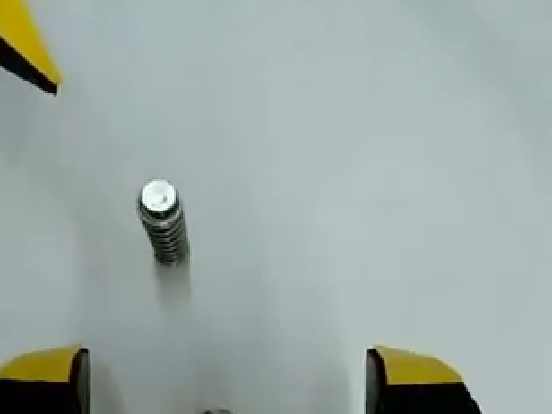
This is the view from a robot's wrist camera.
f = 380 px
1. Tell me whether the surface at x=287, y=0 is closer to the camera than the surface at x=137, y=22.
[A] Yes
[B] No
B
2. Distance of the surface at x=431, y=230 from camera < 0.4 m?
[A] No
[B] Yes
B
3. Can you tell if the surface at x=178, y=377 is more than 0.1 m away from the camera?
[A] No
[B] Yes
B
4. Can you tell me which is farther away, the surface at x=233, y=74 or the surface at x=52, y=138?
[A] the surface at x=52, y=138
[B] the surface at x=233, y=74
B
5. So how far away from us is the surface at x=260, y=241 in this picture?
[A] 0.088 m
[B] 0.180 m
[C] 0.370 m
B
